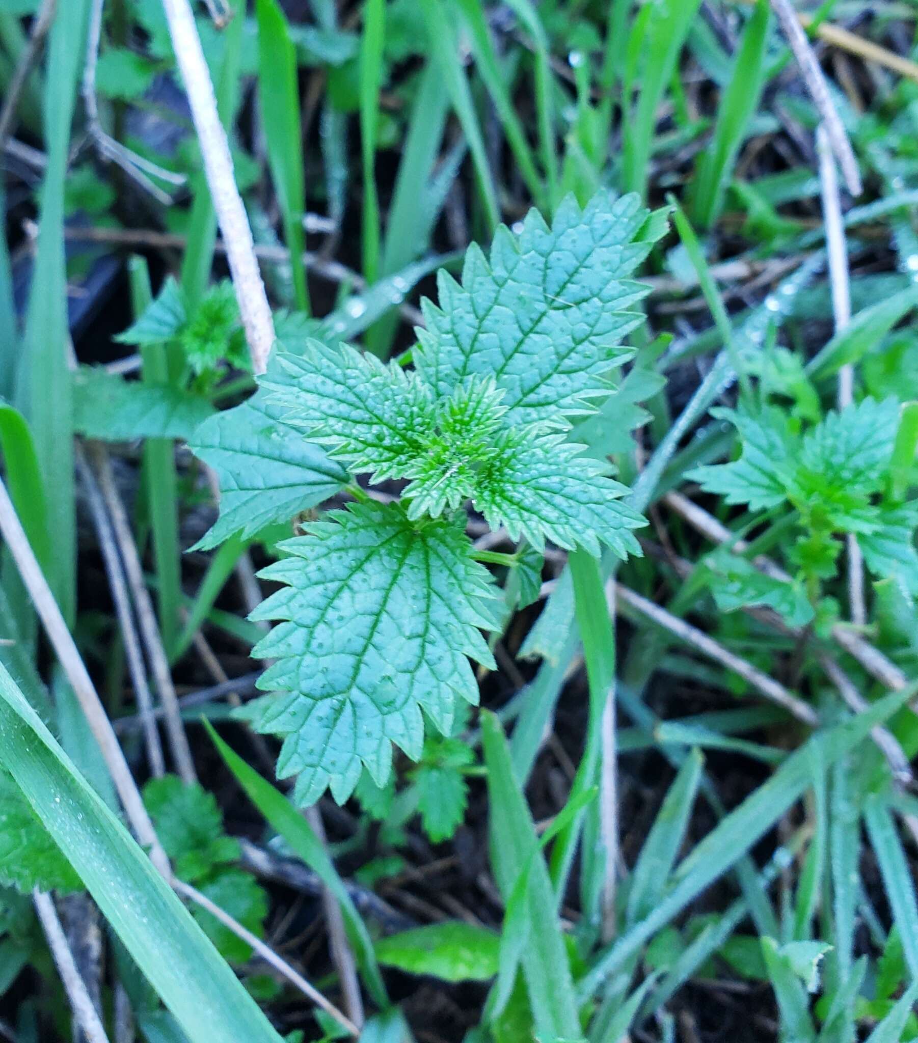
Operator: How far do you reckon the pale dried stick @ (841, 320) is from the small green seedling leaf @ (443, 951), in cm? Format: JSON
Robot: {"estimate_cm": 13}
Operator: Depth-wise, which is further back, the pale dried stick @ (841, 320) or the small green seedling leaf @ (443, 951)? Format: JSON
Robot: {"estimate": "pale dried stick"}
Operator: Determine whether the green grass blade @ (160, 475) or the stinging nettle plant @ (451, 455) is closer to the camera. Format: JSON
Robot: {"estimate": "stinging nettle plant"}
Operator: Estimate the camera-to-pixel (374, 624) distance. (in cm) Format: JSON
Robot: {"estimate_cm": 16}
